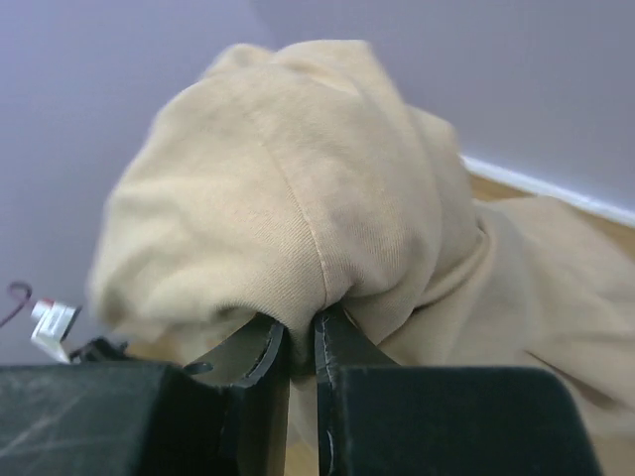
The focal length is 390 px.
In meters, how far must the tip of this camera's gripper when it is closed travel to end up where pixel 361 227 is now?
0.042

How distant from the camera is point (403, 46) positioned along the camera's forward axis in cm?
58.0

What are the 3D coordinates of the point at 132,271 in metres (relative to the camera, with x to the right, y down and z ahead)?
(-0.066, 0.011, 0.138)

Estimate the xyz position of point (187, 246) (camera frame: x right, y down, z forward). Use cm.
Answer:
(-4.2, 0.2, 12.4)

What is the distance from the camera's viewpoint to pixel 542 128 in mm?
525

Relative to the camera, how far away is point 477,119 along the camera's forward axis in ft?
1.962

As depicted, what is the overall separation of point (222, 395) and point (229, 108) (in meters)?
0.109

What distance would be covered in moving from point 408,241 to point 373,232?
0.015 metres

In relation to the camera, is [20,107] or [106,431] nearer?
[106,431]

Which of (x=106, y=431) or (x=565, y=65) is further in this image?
(x=565, y=65)

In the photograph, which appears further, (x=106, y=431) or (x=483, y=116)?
(x=483, y=116)

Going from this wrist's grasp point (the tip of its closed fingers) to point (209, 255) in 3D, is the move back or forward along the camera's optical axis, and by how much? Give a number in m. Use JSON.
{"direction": "back", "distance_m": 0.029}

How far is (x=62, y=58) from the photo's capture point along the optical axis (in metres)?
0.612

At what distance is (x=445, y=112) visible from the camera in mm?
636

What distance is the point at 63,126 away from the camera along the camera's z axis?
0.648 meters

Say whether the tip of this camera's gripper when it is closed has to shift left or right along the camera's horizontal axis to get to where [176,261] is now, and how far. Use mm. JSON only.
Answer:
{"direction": "left", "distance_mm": 41}

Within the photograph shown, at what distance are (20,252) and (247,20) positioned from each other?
610mm

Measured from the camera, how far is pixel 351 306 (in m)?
0.135

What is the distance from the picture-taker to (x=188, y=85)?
0.759 metres

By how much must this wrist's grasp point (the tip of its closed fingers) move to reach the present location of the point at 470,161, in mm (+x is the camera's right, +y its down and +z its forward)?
(273, -160, 542)

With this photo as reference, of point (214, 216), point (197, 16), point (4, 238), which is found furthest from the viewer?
point (197, 16)

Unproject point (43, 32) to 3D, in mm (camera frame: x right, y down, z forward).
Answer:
(-417, -315, 586)

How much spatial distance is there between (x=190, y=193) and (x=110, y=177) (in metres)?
0.701

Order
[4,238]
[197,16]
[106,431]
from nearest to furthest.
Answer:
[106,431]
[4,238]
[197,16]

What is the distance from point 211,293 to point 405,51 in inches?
23.03

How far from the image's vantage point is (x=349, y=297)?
0.126m

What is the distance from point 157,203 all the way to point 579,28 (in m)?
0.457
